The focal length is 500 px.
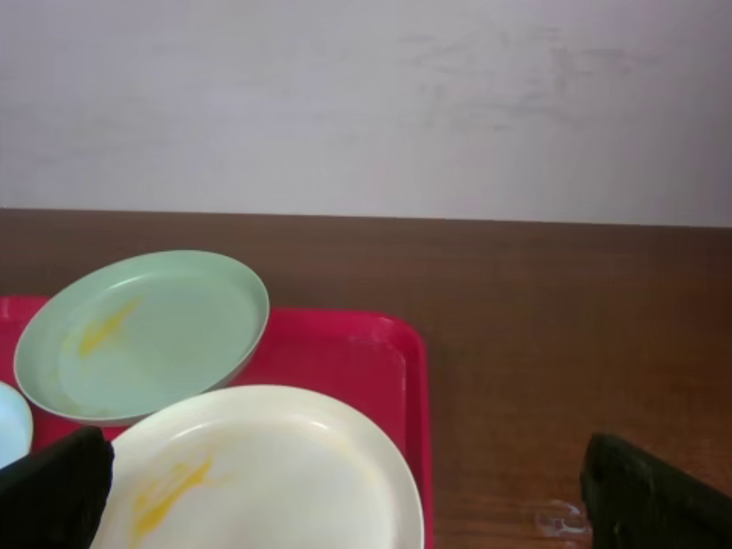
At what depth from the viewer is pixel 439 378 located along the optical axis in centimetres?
37.2

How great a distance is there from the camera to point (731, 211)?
603 mm

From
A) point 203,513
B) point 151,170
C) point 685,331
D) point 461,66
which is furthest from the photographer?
point 151,170

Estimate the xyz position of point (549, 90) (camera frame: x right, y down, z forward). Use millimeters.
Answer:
(201, -201, 549)

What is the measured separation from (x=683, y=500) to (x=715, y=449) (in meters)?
0.313

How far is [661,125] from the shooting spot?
559mm

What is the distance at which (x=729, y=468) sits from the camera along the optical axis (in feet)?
0.993

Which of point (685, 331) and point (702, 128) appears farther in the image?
point (702, 128)

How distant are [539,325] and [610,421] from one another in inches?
4.35

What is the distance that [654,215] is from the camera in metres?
0.612

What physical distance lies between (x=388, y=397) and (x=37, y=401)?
23.6 cm

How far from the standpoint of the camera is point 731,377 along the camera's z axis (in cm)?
37.6

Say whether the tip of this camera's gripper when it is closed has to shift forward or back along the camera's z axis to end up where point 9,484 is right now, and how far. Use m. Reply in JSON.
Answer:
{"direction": "back", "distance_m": 0.027}

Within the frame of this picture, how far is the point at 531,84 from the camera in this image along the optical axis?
0.547m

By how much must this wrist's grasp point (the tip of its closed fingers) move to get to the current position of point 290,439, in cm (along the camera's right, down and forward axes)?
(-4.3, 6.9, 21.1)

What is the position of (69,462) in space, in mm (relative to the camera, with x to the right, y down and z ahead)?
(-50, 32, 80)

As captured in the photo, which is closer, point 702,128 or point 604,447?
point 604,447

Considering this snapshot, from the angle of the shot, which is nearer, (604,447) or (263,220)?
(604,447)

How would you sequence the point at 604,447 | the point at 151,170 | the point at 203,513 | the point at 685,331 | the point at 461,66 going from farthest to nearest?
the point at 151,170
the point at 461,66
the point at 685,331
the point at 203,513
the point at 604,447

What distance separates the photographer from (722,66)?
52.6 cm

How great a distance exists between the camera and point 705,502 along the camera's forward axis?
0.223ft

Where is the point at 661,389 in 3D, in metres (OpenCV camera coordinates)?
(0.212, 0.083, 0.365)

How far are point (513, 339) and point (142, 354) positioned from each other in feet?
0.976

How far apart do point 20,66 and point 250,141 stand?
29.0 centimetres

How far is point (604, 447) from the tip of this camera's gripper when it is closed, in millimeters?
48

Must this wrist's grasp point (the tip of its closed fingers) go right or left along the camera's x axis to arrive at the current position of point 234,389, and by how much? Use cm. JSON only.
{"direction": "left", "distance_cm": 8.2}

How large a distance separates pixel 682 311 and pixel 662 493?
447 mm
